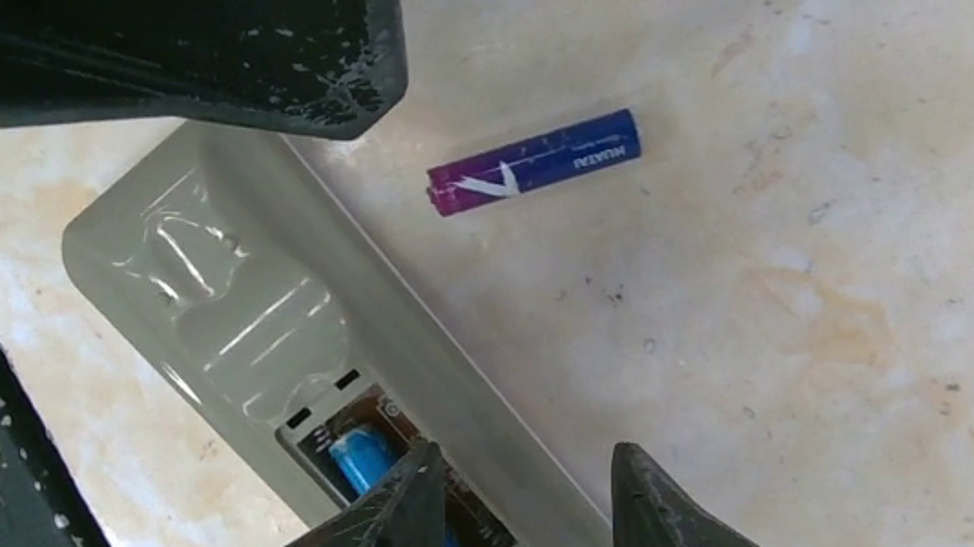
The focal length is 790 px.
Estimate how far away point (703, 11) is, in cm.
15.9
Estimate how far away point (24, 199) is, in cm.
16.1
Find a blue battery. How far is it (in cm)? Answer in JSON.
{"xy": [363, 454], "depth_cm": 15.7}
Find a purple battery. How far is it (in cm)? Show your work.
Location: (590, 144)
Endpoints: (431, 195), (636, 131)
Size in the image = sqrt((636 - 431)**2 + (195 - 131)**2) = 215 px
Physical size ~ 4.2 cm
Depth = focal length * physical size / size in the image = 790 * 4.2 / 215 = 15.4 cm
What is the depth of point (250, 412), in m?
0.154
